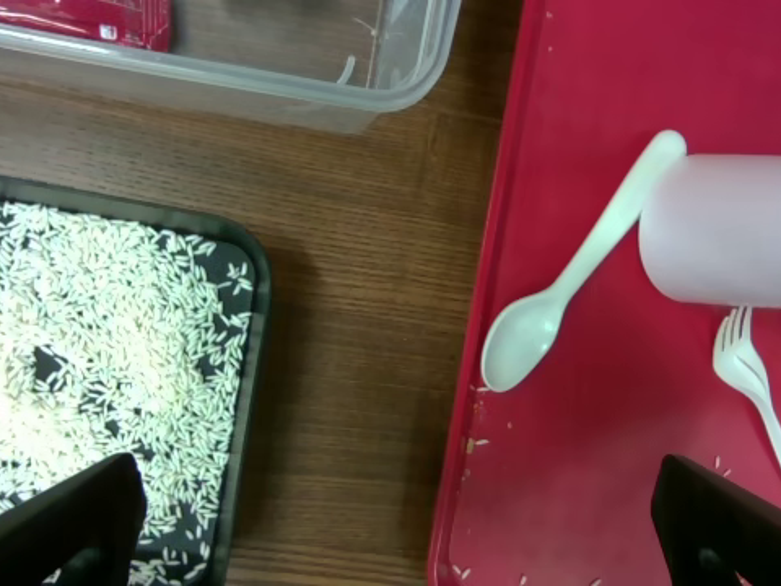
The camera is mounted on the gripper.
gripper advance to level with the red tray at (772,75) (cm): 23.3
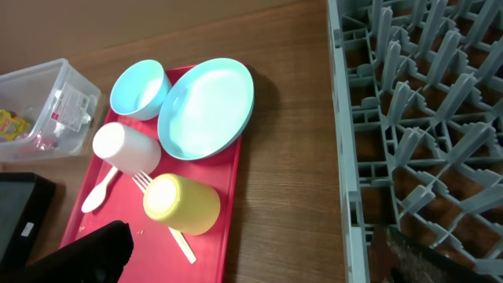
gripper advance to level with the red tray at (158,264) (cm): 17.8
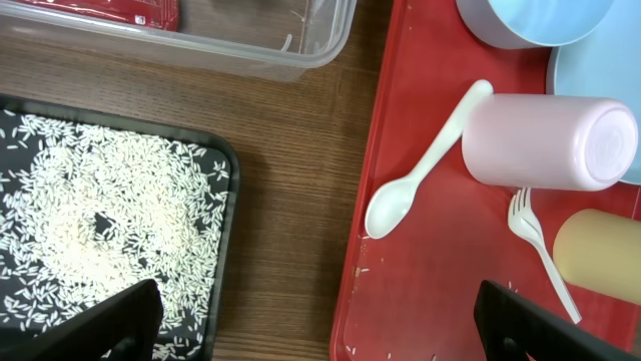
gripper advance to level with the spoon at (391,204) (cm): 15.8
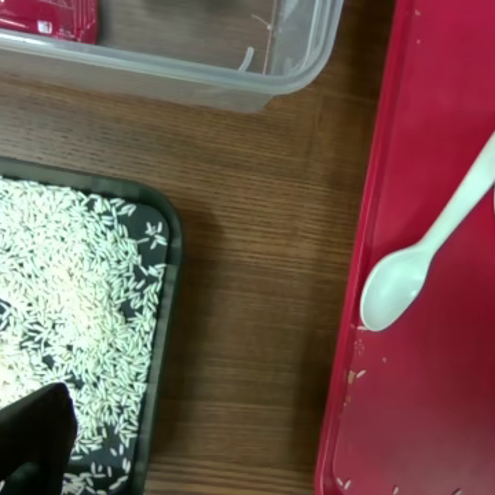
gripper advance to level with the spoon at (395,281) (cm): 15.5
